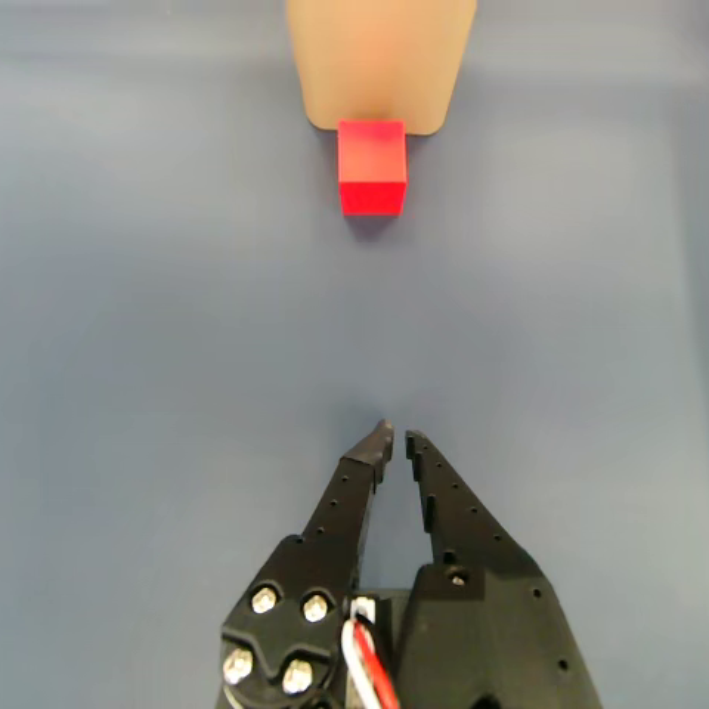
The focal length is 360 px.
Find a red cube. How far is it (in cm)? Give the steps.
Position in the image: (374, 167)
Endpoints: (338, 168), (406, 168)
Apparent span = 406 - 338 = 68 px
True span ≈ 3.0 cm
Distance from the camera = focal length * true span / apparent span = 360 * 3.0 / 68 = 15.9 cm
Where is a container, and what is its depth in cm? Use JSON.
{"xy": [380, 61], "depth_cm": 15.6}
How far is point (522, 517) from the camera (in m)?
0.164
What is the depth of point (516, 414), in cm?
17.1
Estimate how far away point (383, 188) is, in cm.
16.5
